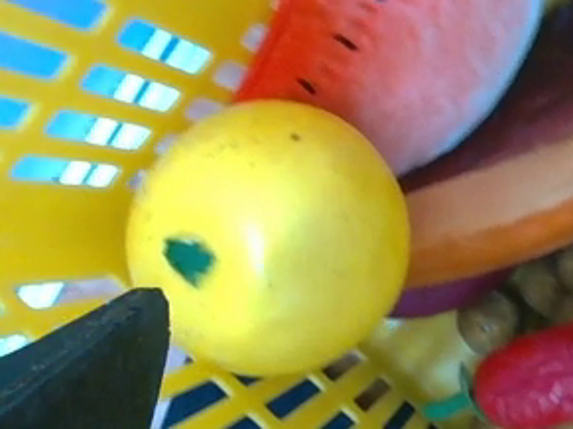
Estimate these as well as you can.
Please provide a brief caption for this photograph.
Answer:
Colourful imitation fruits and vegetables are gathered in a plastic basket.
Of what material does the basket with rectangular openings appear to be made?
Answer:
The basket appears to be made of plastic.
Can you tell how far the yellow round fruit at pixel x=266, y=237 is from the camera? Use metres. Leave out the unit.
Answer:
0.196
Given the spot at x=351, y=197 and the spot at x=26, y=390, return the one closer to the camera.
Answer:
spot at x=26, y=390
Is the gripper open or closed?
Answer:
This cannot be determined, as only one dark finger-like part is visible.
